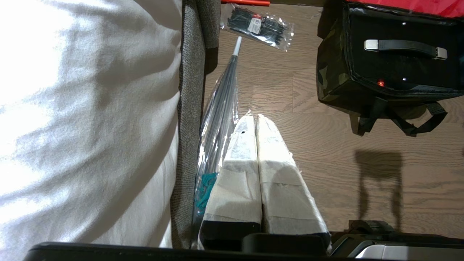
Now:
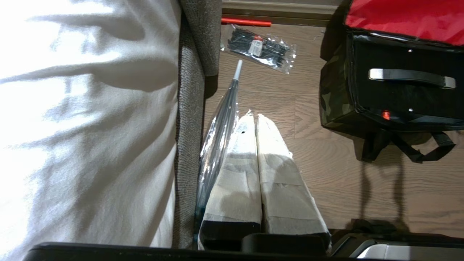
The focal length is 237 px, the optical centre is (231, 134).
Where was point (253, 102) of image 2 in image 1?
[252, 78]
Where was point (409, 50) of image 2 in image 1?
[403, 23]
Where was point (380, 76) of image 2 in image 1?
[375, 46]
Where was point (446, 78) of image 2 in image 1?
[438, 49]
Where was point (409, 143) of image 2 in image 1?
[404, 118]
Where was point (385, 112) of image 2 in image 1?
[380, 82]
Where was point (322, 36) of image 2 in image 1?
[319, 15]
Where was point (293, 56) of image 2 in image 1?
[291, 34]
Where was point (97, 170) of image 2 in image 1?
[113, 61]
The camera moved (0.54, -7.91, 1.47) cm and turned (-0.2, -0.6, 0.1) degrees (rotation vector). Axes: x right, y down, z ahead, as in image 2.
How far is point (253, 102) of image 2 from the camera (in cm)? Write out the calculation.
Same point in image 1: (252, 78)
Lens distortion: small
With the camera's turn undone = (252, 78) rotated by (0.2, 0.6, -0.1) degrees = (254, 77)
Parallax in y = 77 − 102 = -25 px
Pixels from centre = 77 − 134 = -57 px
Depth = (focal length × move down − pixels from centre × move ahead) / parallax = (237 × (-7.91) − (-57) × 1.47) / (-25) = (-1874.67 − (-83.79)) / (-25) = -1790.88 / (-25) = 71.6 cm
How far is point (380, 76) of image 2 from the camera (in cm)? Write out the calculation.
Same point in image 1: (375, 46)
Lens distortion: small
With the camera's turn undone = (375, 46) rotated by (0.2, 0.6, -0.1) degrees = (378, 44)
Parallax in y = 44 − 76 = -32 px
Pixels from centre = 44 − 134 = -90 px
Depth = (focal length × move down − pixels from centre × move ahead) / parallax = (237 × (-7.91) − (-90) × 1.47) / (-32) = (-1874.67 − (-132.3)) / (-32) = -1742.37 / (-32) = 54.4 cm
